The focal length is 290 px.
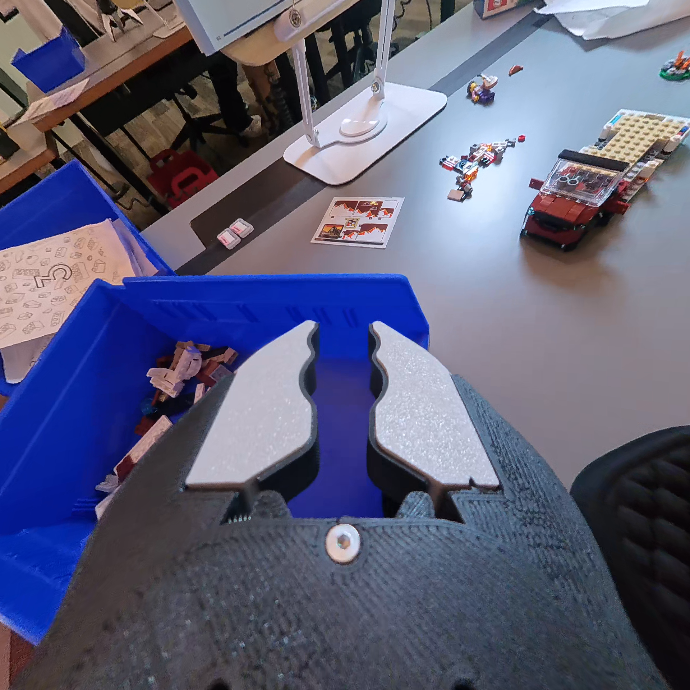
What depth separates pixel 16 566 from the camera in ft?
0.591

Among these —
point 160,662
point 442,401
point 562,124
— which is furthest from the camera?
point 562,124

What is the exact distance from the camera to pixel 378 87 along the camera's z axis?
453 millimetres

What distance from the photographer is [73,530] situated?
0.781 ft

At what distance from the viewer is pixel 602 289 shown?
0.242 meters

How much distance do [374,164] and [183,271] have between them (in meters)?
0.305

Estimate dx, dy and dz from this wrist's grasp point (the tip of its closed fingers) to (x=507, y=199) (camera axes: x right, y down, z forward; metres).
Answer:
(0.176, -0.149, 0.169)

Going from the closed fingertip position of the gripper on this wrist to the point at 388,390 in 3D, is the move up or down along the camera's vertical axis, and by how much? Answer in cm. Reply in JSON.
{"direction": "down", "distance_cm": 2.3}

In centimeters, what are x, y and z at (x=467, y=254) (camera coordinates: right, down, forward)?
(12.5, -9.2, 29.4)

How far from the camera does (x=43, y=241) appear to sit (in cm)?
38.2

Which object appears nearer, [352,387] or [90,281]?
[352,387]

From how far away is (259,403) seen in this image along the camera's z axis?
8.3 centimetres

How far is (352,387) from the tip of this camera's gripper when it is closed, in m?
0.125

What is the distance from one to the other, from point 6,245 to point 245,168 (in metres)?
0.372

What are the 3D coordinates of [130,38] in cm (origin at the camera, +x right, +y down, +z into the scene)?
(-89.6, -128.2, 121.0)

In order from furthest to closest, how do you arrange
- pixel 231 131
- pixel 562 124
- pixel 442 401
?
pixel 231 131 > pixel 562 124 > pixel 442 401

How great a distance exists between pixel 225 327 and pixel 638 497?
0.320 m

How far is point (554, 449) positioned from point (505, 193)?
0.880 ft

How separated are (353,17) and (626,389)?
2359 mm

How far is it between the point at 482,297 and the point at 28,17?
2.519 metres

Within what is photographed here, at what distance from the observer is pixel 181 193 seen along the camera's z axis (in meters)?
1.504

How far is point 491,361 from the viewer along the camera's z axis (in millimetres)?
240

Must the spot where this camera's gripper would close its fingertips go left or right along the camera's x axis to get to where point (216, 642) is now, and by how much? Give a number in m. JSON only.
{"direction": "left", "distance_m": 0.017}

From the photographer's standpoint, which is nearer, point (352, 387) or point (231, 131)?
point (352, 387)

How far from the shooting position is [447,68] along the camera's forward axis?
1.531ft

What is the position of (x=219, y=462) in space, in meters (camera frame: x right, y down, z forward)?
(-0.029, 0.027, 0.067)

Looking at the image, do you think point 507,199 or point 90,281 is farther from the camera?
point 90,281
